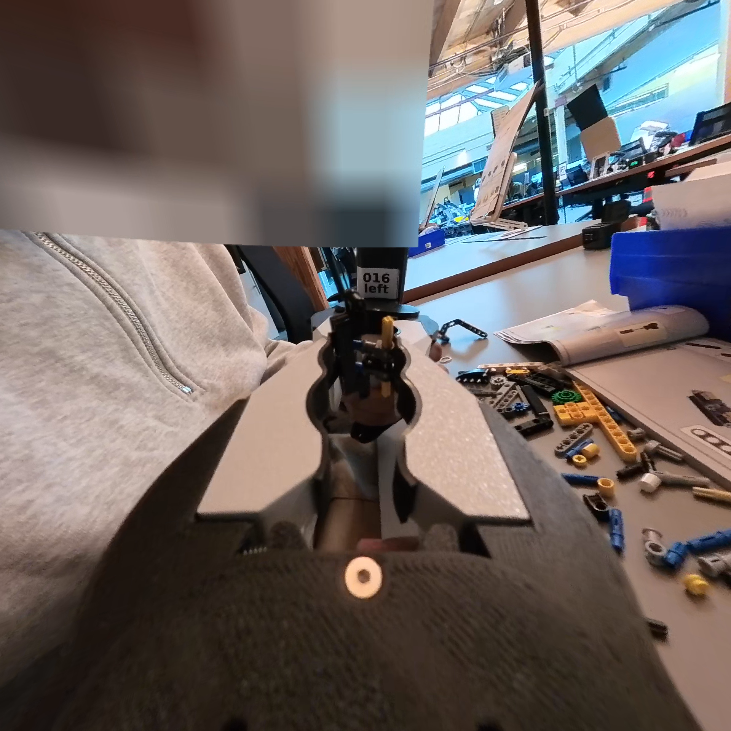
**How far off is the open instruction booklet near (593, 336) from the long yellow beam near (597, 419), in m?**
0.103 metres

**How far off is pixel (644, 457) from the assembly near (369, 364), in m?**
0.192 metres

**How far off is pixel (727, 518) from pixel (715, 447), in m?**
0.049 metres

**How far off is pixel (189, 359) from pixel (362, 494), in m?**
0.175 metres

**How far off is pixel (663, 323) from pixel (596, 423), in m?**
0.140 metres

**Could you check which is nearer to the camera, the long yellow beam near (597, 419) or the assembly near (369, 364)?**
the assembly

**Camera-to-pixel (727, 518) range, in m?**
0.153 metres

